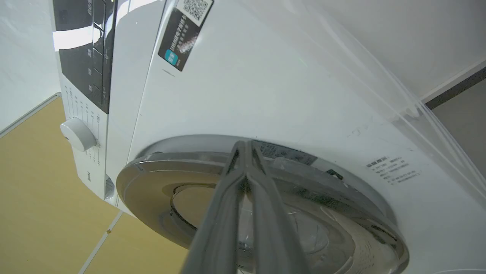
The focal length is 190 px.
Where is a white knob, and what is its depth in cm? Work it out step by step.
Location: (78, 134)
Edges: (67, 120), (89, 148)
Apparent size = sqrt((89 - 67)**2 + (148 - 120)**2) = 36 px
Actual size ~ 6.3 cm
Distance = focal length * actual size / apparent size = 190 * 6.3 / 36 = 33.2 cm
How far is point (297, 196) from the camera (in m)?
0.189
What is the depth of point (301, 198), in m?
0.190
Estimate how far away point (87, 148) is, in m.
0.333
